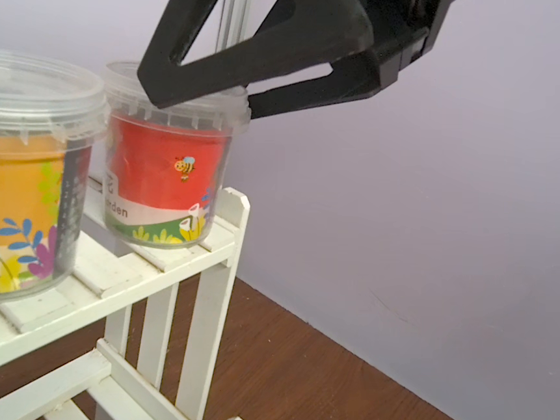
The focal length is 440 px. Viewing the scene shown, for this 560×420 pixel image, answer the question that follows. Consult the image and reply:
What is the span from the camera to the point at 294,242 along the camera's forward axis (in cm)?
69.0

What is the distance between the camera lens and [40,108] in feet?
0.381

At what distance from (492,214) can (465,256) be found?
0.189ft

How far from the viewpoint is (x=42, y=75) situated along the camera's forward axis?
13.4 centimetres

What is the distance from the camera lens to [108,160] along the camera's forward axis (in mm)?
174

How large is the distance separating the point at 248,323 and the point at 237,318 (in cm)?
1.7

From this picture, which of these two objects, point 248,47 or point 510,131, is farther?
point 510,131

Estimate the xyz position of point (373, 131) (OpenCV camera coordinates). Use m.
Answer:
(0.121, -0.098, 0.598)

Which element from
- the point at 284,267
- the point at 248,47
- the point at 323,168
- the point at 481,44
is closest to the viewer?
the point at 248,47

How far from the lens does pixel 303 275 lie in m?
0.695

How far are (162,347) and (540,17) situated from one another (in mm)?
490

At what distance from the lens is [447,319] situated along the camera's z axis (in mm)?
598

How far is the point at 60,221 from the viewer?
0.139 meters

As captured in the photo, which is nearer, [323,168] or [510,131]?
[510,131]

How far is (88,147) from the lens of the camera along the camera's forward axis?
0.459ft

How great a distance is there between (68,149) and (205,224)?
86 millimetres

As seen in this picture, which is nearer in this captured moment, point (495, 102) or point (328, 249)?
point (495, 102)

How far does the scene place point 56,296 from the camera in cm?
14.6

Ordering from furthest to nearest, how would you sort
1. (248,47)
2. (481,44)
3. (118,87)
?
(481,44), (118,87), (248,47)

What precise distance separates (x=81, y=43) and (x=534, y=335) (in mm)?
632

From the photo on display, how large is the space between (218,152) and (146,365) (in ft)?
0.558

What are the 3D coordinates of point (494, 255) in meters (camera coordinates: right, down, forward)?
(0.251, 0.051, 0.556)

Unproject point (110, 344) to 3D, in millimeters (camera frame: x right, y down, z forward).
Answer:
(-123, 90, 306)
